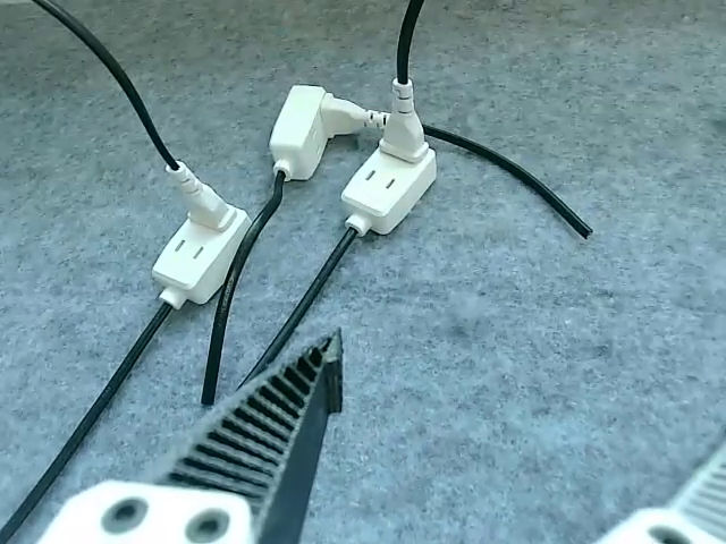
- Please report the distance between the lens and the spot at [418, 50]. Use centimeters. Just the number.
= 32.8
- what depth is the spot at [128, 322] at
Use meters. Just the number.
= 0.247
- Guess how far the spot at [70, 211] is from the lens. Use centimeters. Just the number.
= 29.3
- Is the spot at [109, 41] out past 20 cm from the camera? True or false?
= true
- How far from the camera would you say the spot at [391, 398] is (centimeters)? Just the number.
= 20.8
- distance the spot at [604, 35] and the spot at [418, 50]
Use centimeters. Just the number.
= 11.2
